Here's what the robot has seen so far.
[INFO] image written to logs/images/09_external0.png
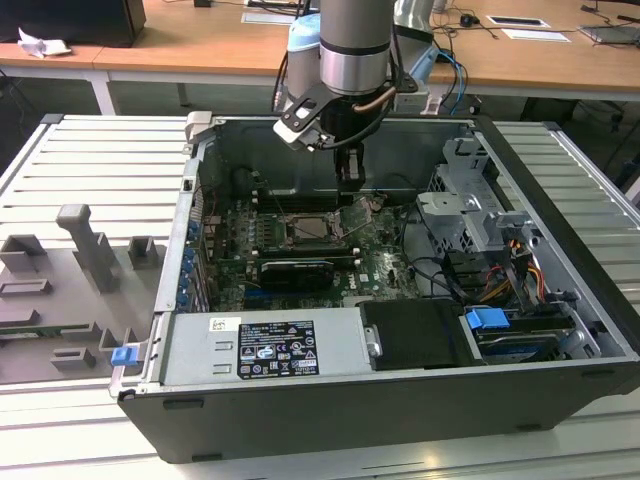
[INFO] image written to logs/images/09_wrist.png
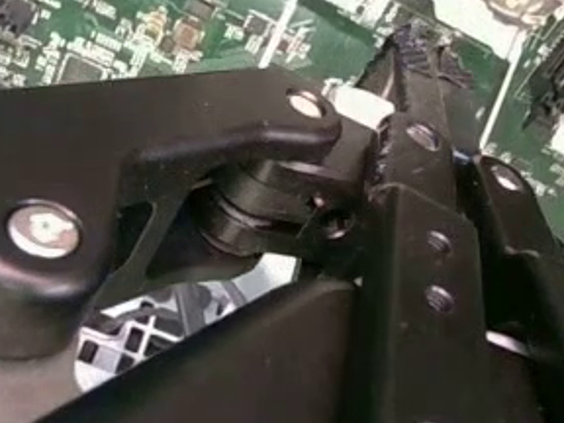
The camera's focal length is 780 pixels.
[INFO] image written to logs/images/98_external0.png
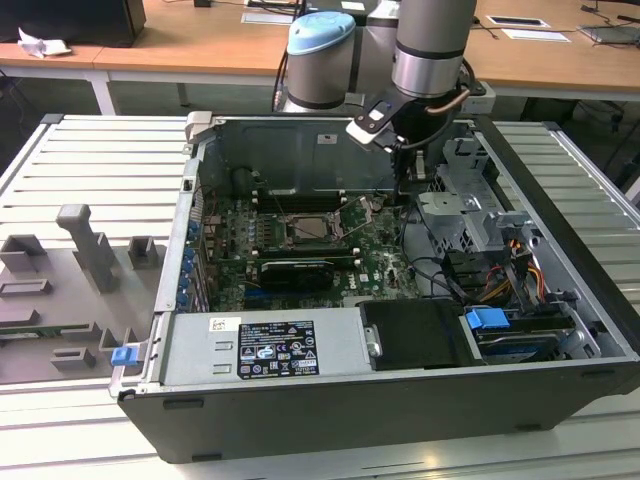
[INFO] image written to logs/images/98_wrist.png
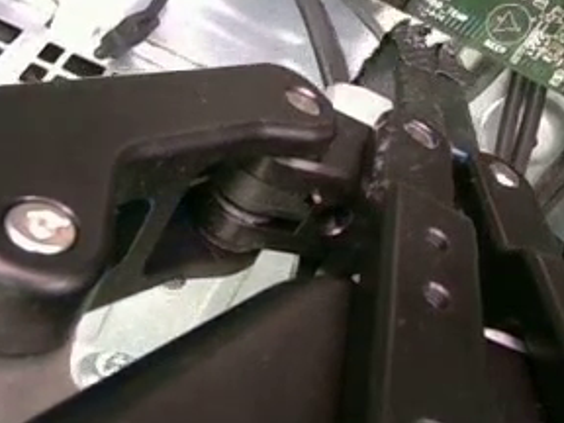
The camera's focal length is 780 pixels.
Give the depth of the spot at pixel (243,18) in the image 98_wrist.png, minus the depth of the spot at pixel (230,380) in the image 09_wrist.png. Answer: 6.4 inches
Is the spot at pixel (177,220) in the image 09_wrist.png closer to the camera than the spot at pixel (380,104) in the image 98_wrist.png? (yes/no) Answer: yes
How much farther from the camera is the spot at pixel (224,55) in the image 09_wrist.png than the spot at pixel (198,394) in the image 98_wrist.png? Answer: 6.2 inches
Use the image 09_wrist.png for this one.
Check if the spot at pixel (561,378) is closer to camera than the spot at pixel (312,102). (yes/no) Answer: yes
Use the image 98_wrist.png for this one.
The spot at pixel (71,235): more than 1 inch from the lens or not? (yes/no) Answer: yes
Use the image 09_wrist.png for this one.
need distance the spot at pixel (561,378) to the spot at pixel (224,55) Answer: 6.4 inches
